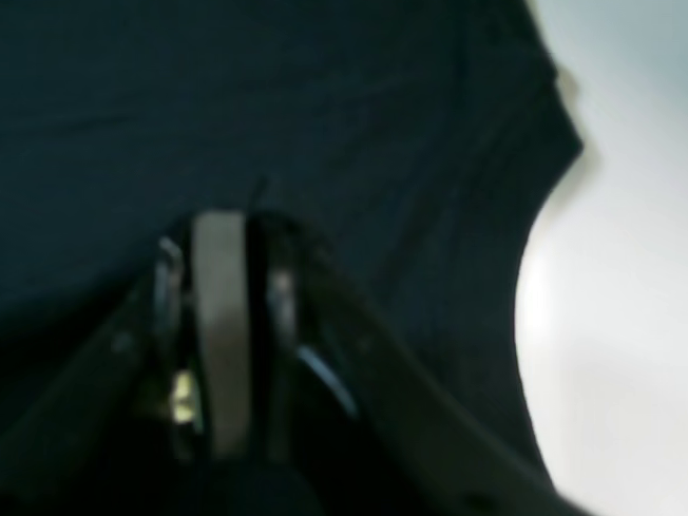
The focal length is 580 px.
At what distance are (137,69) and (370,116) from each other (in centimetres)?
9.6

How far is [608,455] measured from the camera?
17.5cm

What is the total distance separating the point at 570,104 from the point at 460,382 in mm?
104

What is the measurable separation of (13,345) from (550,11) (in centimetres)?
22.7

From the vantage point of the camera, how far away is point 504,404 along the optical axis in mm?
181

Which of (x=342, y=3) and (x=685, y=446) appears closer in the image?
(x=685, y=446)

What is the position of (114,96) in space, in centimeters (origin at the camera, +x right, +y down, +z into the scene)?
(-9.2, -6.5, 22.4)

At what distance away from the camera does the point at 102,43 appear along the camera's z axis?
0.799 feet

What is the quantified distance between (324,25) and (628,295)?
148mm

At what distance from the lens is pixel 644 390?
18.1cm

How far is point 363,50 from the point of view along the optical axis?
0.760ft

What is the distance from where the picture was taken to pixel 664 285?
192 millimetres

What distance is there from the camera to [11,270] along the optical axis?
0.195 metres

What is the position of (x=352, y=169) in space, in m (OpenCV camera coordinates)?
(0.002, -0.031, 0.212)

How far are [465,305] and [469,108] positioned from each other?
0.239 feet

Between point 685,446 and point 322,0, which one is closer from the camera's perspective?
point 685,446

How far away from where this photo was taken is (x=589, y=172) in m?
0.206

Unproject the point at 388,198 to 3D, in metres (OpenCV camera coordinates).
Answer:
(0.014, -0.020, 0.206)

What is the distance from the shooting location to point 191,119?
218 mm

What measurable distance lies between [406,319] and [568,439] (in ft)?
0.187
